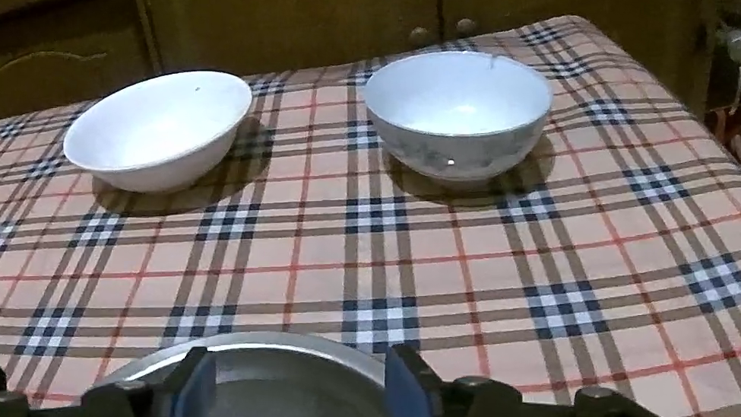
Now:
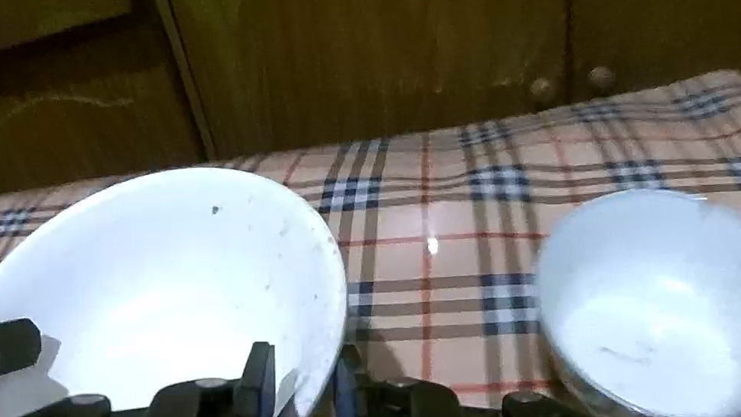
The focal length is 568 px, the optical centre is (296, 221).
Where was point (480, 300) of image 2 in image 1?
[345, 135]
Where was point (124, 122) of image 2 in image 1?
[96, 73]
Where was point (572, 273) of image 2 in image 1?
[393, 94]
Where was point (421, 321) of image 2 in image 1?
[304, 146]
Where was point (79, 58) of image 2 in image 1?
[64, 20]
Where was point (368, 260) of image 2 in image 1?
[272, 120]
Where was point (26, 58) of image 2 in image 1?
[21, 21]
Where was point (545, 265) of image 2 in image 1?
[370, 83]
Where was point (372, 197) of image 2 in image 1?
[279, 90]
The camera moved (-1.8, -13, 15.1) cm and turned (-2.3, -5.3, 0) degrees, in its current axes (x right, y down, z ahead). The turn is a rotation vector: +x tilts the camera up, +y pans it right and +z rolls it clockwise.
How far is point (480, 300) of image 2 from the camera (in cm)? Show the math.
Same point in image 1: (345, 135)
Lens distortion: too large to triangulate
Estimated depth ~ 29.3 cm
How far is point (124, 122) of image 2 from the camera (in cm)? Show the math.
Same point in image 1: (96, 73)
Lens distortion: too large to triangulate
Estimated depth ~ 61.9 cm
